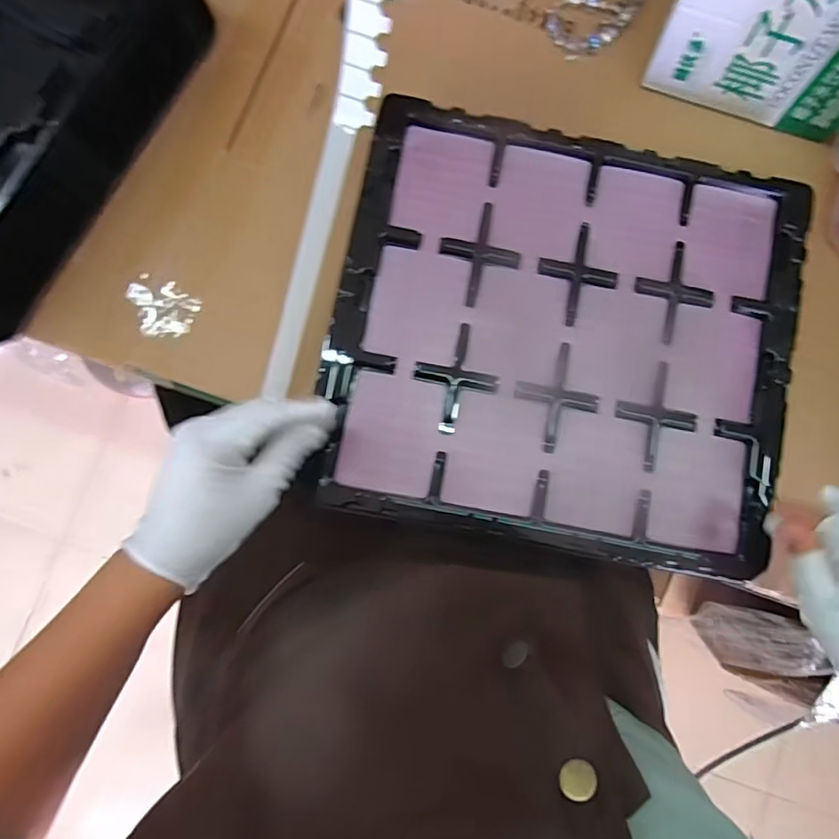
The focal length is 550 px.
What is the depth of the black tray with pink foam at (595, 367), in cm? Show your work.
Edge pixels: (335, 298), (789, 386)
True size ≈ 37.5 cm
Size in the image = sqrt((789 - 335)^2 + (386 - 298)^2) = 462 px
Depth = focal length * true size / size in the image = 550 * 37.5 / 462 = 44.6 cm
